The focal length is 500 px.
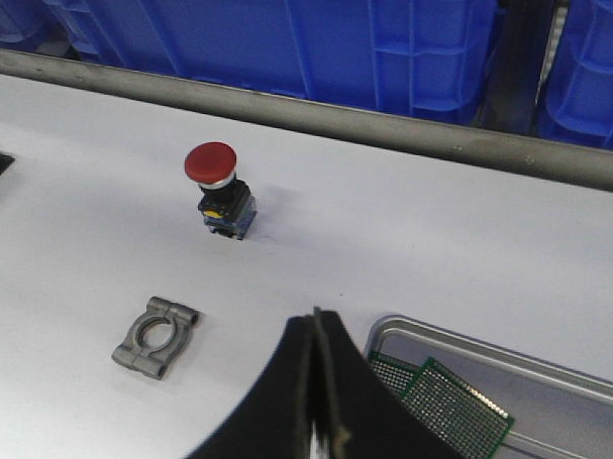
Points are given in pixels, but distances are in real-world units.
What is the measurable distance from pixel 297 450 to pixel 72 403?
1.078 feet

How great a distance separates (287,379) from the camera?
85 mm

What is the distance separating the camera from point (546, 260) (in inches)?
14.37

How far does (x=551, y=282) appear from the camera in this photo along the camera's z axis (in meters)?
0.354

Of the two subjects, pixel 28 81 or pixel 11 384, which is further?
pixel 28 81

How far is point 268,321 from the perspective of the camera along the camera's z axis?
361 mm

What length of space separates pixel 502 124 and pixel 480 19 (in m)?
0.093

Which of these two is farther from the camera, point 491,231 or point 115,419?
point 491,231

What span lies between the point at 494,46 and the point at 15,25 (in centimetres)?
49.0

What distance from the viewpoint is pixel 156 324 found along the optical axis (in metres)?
0.366

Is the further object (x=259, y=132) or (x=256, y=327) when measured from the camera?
(x=259, y=132)

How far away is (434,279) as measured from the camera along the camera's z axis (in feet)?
1.202

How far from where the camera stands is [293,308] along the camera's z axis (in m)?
0.365

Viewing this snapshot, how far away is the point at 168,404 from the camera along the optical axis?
13.14 inches

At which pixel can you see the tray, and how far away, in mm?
(490, 352), 324 mm

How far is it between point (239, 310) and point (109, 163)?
21.6cm

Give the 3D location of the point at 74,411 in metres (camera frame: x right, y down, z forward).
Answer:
(-0.155, 0.121, 0.337)

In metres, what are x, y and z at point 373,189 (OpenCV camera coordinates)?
(0.057, -0.034, 0.423)
